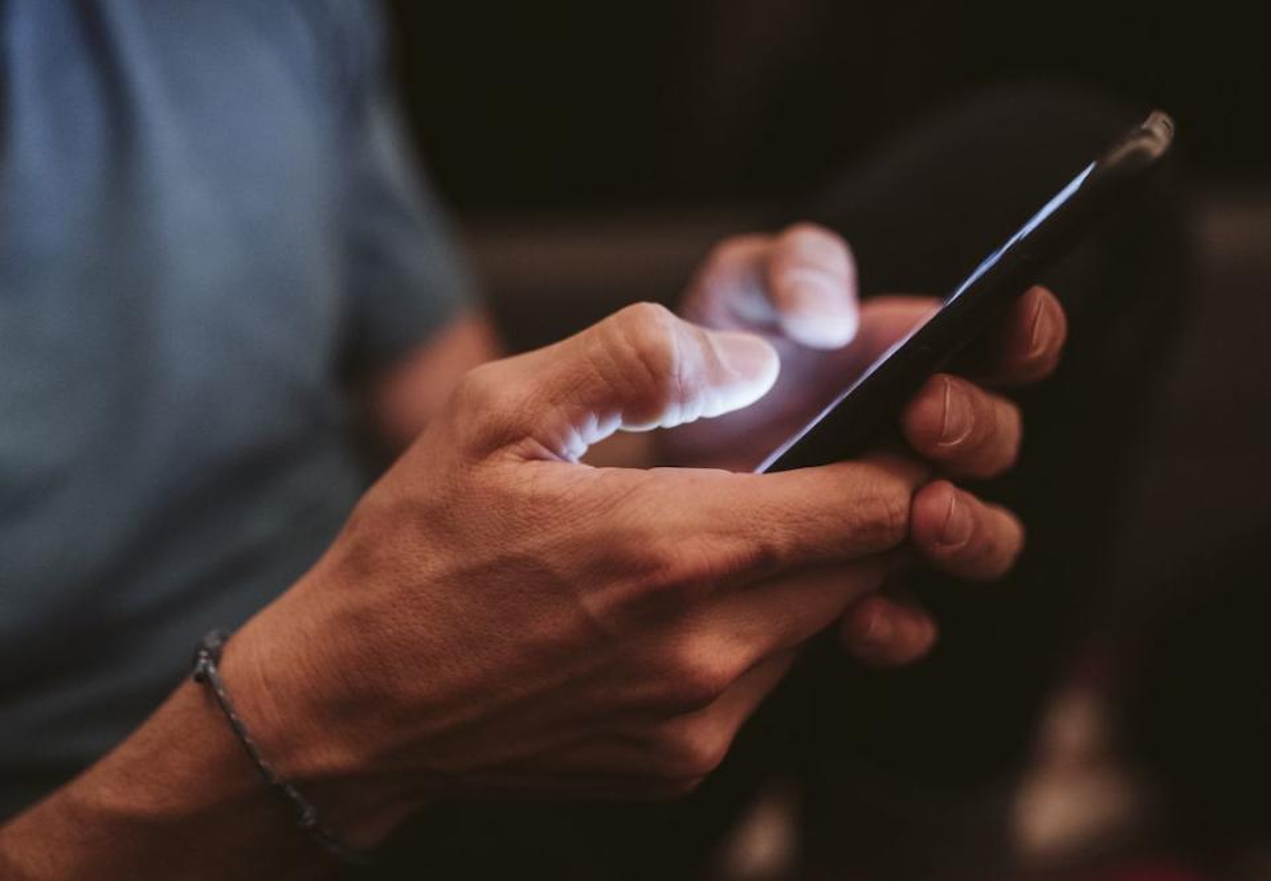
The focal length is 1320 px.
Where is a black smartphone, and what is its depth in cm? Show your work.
Location: (975, 302)
Edge pixels: (756, 468), (1173, 123)
Size in pixels = sqrt((1173 - 756)**2 + (468 - 123)**2) = 541 px
Physical size ~ 11.5 cm
Depth = focal length * physical size / size in pixels = 1320 * 11.5 / 541 = 28.1 cm
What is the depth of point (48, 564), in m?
0.378
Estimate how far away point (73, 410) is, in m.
0.384
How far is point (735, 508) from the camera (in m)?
0.287
